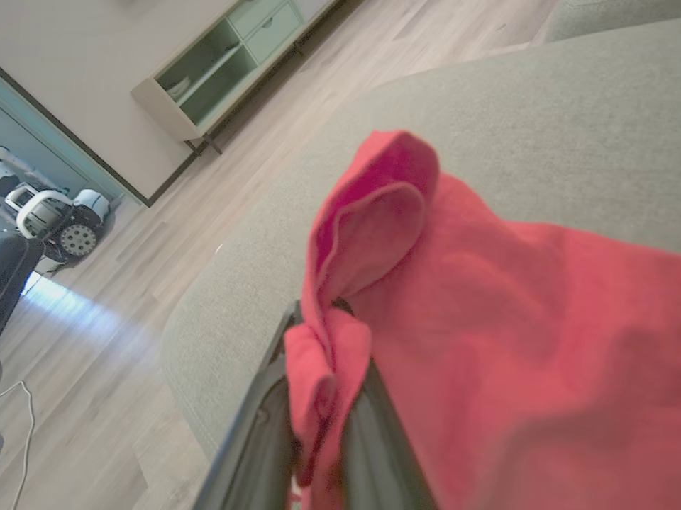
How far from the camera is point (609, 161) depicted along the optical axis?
0.725 ft

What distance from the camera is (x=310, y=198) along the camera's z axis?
1.376ft

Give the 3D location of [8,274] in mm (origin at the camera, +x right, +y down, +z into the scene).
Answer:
(-150, 8, 144)

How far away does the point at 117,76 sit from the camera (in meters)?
2.18

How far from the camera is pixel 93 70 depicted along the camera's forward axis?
6.842 feet

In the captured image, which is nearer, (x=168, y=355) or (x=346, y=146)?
(x=168, y=355)

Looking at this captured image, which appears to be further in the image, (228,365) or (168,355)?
(168,355)

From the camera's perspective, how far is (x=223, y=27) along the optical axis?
233.2 cm

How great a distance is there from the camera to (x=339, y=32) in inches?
102.75

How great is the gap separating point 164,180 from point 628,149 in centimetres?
269.5

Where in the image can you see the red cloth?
(533, 339)

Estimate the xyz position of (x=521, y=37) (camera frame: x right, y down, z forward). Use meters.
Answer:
(0.571, -0.687, 1.181)

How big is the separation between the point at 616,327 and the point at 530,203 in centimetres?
10.4

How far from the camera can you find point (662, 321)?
0.475ft

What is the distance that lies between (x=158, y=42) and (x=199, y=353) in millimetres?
2589

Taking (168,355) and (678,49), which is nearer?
(678,49)

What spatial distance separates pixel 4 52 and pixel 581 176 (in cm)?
268.5

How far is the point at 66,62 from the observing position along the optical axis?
77.46 inches
